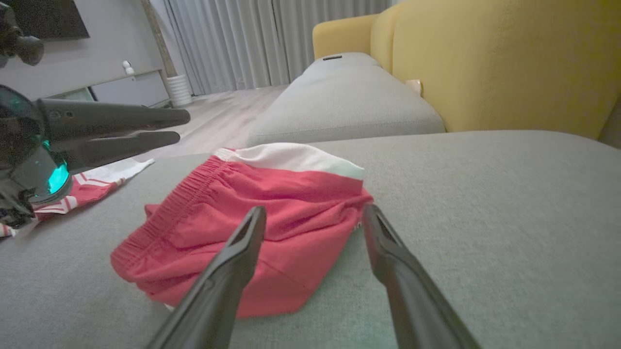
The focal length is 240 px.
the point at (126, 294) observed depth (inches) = 8.1
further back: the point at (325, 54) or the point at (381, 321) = point at (325, 54)
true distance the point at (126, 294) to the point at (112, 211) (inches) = 6.6
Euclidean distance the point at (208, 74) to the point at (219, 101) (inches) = 37.0
